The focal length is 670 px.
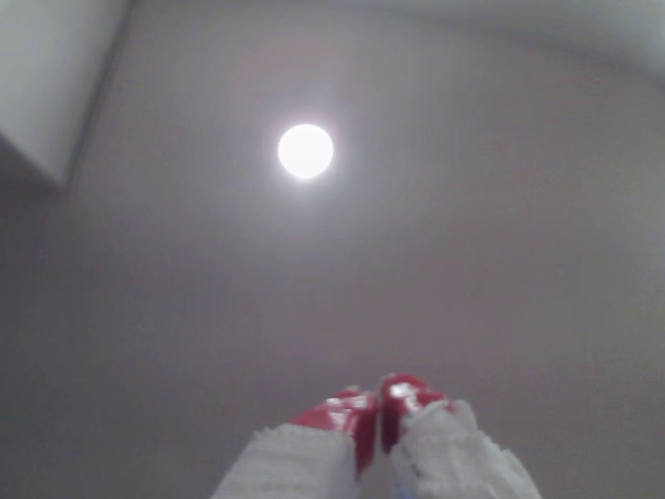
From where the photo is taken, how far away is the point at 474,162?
0.91m

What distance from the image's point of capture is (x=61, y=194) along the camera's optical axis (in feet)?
2.87

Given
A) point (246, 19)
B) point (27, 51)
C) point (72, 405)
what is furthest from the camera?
point (246, 19)

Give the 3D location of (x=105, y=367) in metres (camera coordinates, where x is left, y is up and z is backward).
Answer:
(0.301, -0.157, -0.828)

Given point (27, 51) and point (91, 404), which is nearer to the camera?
point (27, 51)

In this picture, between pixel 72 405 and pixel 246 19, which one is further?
pixel 246 19

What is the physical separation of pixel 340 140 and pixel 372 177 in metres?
0.07

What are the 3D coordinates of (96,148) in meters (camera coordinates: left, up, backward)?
(0.335, 0.145, -0.886)

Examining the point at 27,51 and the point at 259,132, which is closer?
the point at 27,51

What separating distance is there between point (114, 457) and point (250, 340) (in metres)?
0.25

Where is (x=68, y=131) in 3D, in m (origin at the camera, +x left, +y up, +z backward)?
(0.346, 0.157, -0.802)

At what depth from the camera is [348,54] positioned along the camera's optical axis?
93.6cm

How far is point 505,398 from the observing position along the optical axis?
2.770 feet

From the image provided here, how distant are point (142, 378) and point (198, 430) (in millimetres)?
99

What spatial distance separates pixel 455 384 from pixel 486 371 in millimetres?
46

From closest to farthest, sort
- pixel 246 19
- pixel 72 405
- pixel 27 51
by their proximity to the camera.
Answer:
pixel 27 51 < pixel 72 405 < pixel 246 19

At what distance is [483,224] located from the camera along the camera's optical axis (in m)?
0.89

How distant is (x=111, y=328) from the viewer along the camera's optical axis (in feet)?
2.75

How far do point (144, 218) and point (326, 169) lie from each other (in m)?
0.26

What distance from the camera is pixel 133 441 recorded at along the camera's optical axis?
0.81 metres

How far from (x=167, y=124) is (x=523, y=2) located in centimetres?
55.1

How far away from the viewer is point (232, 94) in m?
0.91

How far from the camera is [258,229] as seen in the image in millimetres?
875
